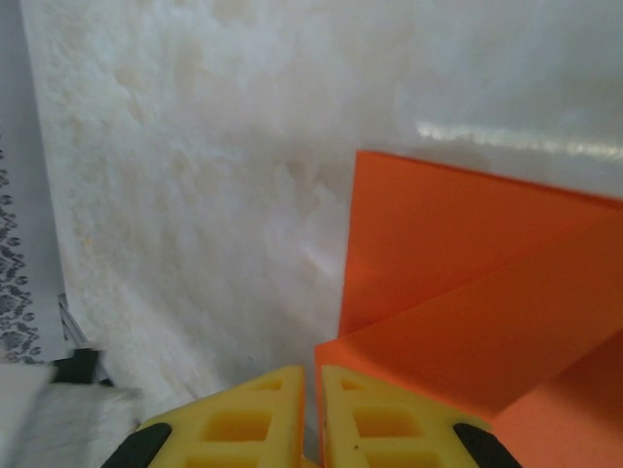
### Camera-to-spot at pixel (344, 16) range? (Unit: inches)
about 4.5 in

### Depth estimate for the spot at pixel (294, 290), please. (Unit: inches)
about 6.2 in

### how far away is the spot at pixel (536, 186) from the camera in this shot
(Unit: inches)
about 3.4 in

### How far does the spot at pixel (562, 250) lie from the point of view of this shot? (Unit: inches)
about 3.2 in

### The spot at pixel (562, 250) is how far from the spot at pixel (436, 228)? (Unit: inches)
about 1.2 in

